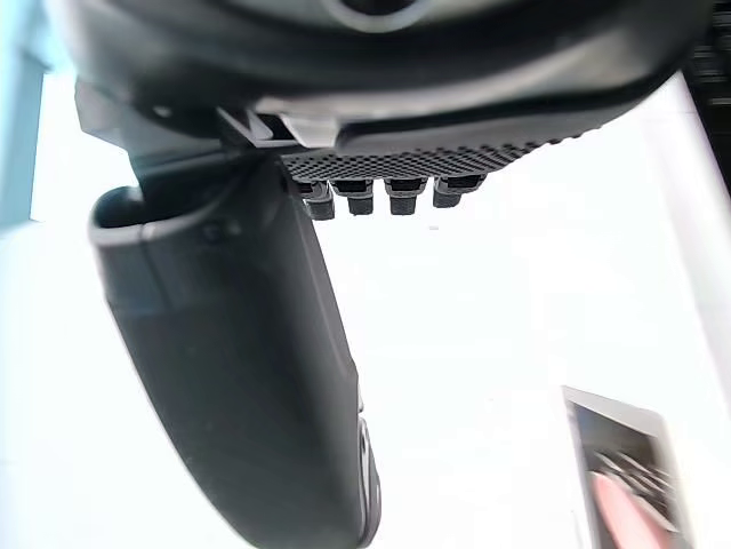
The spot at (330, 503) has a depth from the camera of 0.07 m.
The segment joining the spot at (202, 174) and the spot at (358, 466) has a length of 0.07 m.
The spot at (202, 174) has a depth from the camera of 0.05 m.
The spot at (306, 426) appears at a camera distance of 0.06 m.
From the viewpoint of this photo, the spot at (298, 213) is 0.06 m away.
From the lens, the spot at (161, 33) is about 0.04 m away.
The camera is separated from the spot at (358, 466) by 0.08 m.
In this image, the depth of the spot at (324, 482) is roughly 0.07 m.
